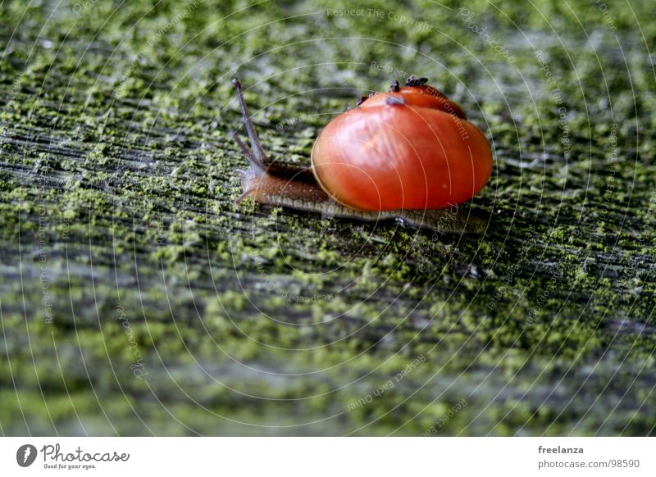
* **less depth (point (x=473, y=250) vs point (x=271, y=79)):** point (x=473, y=250)
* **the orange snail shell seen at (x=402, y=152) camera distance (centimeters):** 10.4
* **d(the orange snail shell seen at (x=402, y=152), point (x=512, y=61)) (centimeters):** 4.7
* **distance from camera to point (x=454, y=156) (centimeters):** 10.5
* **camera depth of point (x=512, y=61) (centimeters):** 14.3
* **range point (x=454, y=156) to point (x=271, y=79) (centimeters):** 3.7
